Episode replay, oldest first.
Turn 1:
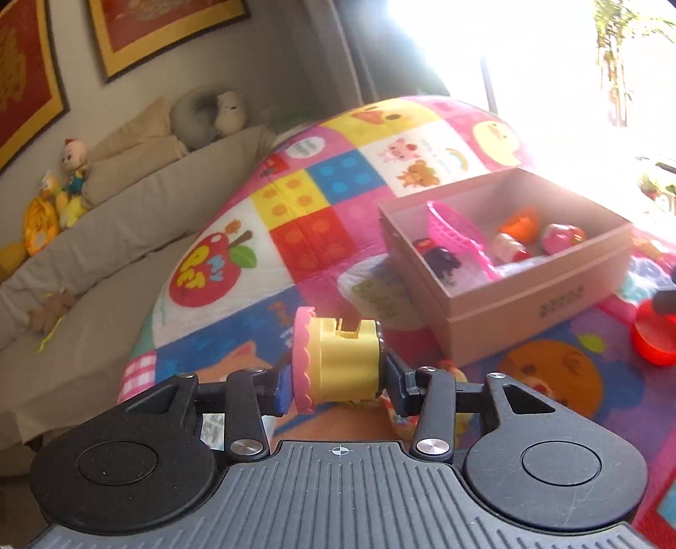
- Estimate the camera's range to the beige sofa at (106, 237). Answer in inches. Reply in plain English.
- I'd estimate 39.2in.
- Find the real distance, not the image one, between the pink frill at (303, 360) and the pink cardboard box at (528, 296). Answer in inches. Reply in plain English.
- ~6.5in
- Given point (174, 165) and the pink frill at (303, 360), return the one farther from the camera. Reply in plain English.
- Looks like point (174, 165).
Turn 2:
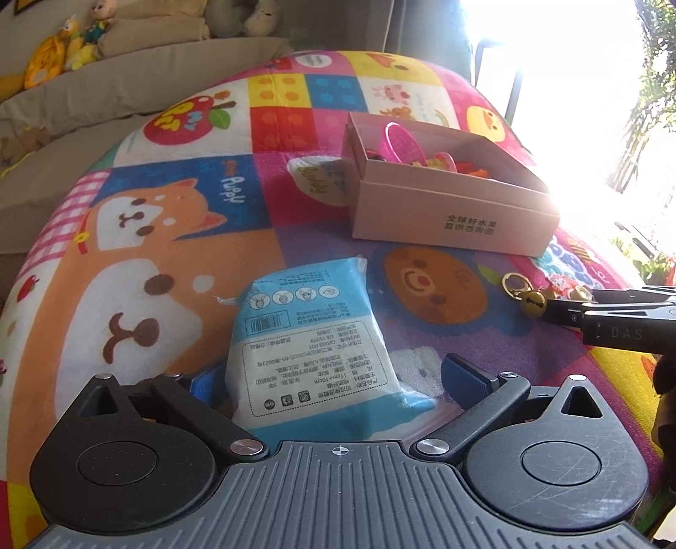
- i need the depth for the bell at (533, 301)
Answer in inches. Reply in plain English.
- Approximately 8.1in.
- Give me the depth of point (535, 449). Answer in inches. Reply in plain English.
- Maybe 2.1in.
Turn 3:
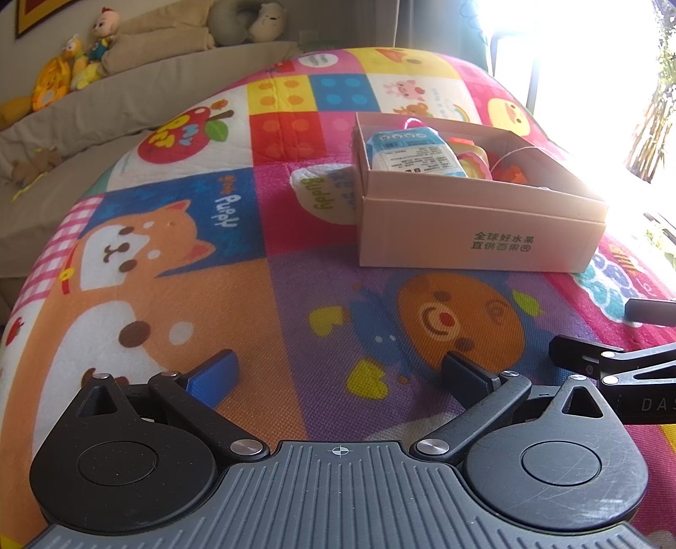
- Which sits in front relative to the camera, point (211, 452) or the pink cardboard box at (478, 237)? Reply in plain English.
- I'd say point (211, 452).
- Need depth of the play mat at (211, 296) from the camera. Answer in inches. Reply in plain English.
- Close to 7.6in.
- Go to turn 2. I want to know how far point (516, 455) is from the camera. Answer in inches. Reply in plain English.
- Point (516, 455) sits about 2.1in away.
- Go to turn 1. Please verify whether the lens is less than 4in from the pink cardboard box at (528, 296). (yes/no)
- No.
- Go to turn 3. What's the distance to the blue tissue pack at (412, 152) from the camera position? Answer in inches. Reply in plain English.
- 8.7in from the camera.
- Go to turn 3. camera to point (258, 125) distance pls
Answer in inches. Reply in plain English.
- Around 15.3in.
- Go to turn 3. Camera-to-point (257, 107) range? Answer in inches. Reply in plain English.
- Close to 15.7in.
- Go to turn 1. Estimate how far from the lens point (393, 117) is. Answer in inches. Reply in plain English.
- It's roughly 22.2in from the lens.
